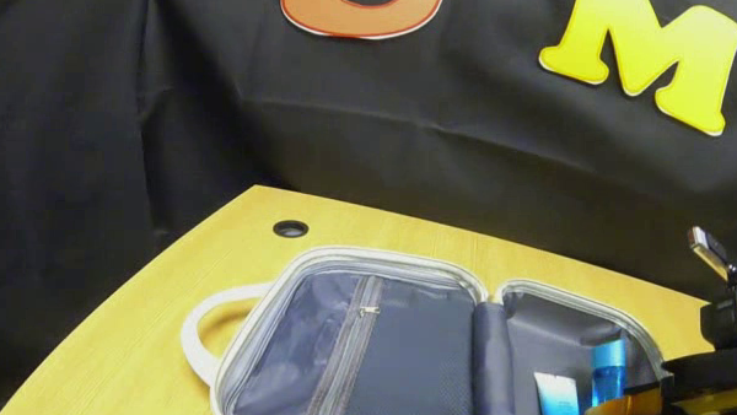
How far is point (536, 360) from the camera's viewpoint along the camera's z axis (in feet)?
1.230

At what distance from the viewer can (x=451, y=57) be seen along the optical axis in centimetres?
57.2

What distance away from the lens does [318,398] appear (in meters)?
0.262

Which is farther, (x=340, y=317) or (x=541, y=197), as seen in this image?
(x=541, y=197)

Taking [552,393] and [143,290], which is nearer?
[552,393]

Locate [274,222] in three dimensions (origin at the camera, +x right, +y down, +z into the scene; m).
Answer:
(-0.150, 0.023, 0.620)

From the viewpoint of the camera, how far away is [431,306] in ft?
1.275

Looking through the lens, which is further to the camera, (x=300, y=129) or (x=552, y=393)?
(x=300, y=129)

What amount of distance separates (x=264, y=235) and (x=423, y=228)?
0.263 meters

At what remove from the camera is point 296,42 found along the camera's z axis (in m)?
0.611

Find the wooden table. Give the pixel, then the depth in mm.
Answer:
(124,409), 254 mm

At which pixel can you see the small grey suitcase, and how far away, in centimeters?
(370, 372), 29.5 centimeters

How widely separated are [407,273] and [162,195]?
0.594 m

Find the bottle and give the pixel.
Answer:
(608,389)

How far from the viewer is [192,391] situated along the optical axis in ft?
0.954

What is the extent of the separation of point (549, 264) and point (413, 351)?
0.393m

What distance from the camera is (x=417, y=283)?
1.384 feet

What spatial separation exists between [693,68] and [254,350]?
0.771 meters

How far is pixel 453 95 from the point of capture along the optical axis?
0.592m

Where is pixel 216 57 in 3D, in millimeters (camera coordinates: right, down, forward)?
(-277, -330, 640)
